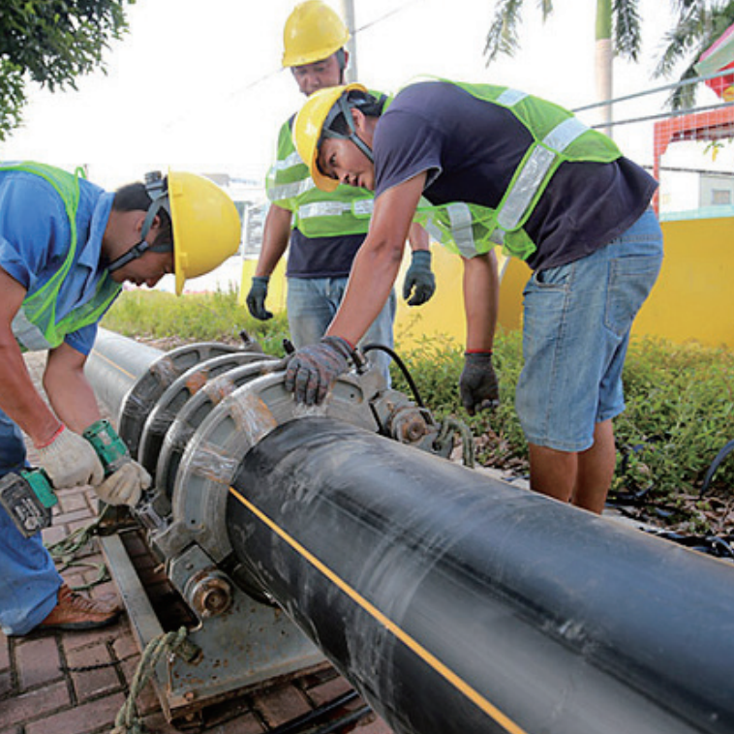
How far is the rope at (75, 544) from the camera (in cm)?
297.3
